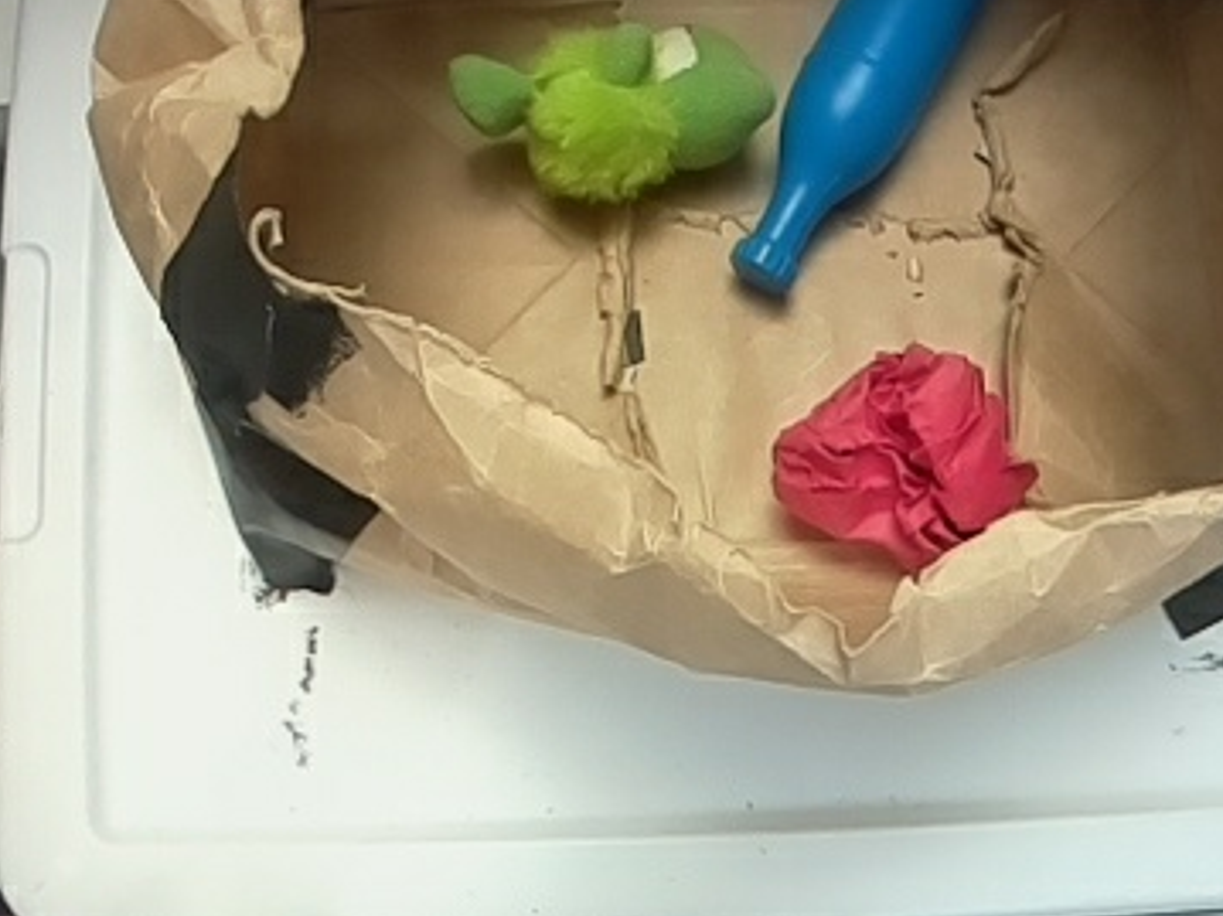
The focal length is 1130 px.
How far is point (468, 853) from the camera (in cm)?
29.1
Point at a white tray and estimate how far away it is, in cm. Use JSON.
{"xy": [734, 784], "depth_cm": 29.2}
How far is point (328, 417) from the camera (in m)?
0.183
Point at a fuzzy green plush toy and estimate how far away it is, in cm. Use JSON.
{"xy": [604, 110], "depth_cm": 26.6}
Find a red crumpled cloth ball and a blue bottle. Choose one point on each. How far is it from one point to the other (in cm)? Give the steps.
Red crumpled cloth ball: at (901, 454), depth ≈ 26.3 cm
Blue bottle: at (867, 35), depth ≈ 28.3 cm
Gap across the image ≈ 11.2 cm
Depth gap = 28.3 - 26.3 = 2.0 cm
Total distance = √(gap across the image² + depth gap²) = √(11.2² + 2.0²) = 11.4 cm
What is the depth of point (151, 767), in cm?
29.5
